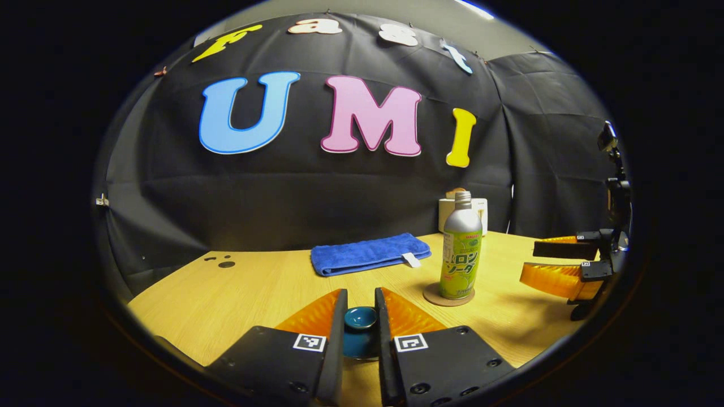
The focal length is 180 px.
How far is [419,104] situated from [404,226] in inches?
22.63

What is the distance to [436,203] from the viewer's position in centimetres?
75.9

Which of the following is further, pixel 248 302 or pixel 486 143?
pixel 486 143

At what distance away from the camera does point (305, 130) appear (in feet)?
1.618

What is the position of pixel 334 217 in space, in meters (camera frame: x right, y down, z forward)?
(-0.093, 0.038, 0.612)

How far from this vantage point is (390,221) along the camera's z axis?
0.695m

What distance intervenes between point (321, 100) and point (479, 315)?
2.328 ft

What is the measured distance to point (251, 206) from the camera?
0.503m

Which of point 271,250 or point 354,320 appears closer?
point 354,320

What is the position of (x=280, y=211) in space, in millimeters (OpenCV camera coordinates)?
(-260, 14, 542)

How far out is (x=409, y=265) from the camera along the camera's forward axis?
17.56 inches

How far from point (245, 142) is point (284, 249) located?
0.425m

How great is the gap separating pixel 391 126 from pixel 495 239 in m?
0.619

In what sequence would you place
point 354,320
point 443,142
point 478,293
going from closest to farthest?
point 354,320
point 478,293
point 443,142

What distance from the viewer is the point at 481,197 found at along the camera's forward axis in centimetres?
77.8

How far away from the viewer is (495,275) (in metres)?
0.286

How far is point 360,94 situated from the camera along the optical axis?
1.657 ft
